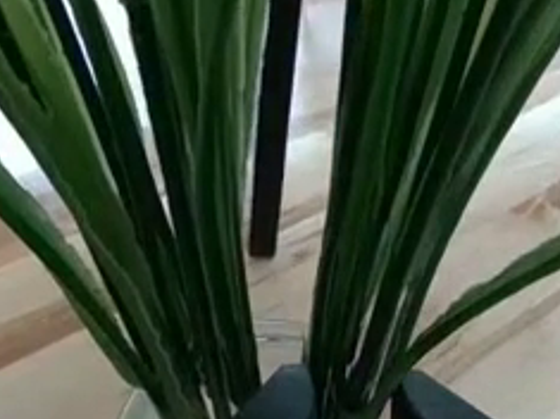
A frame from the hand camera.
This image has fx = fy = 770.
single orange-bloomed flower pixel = single orange-bloomed flower not visible
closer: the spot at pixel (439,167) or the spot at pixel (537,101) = spot at pixel (439,167)
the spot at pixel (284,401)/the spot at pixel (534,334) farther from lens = spot at pixel (534,334)
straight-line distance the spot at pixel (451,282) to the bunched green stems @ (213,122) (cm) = 24.3
